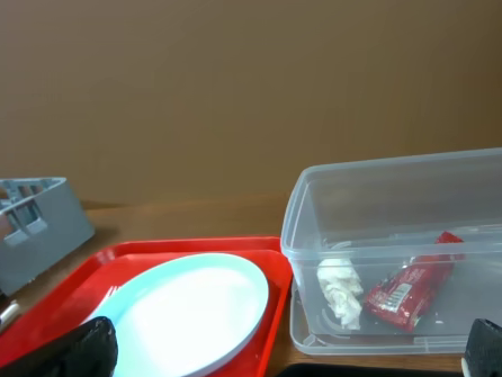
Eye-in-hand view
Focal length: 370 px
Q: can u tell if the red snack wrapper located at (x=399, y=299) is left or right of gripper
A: right
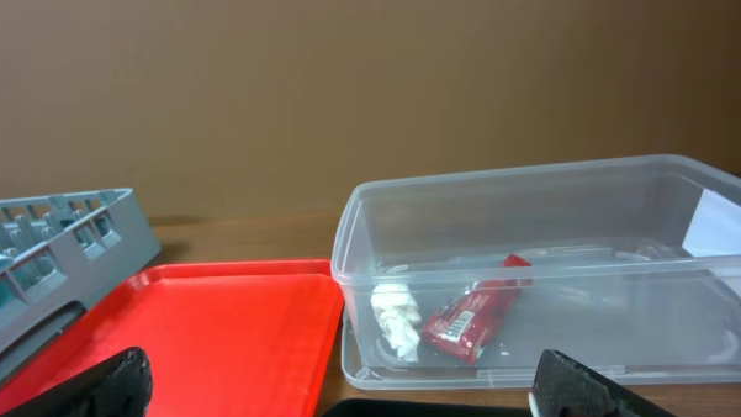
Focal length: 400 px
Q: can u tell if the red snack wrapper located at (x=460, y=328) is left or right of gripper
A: right
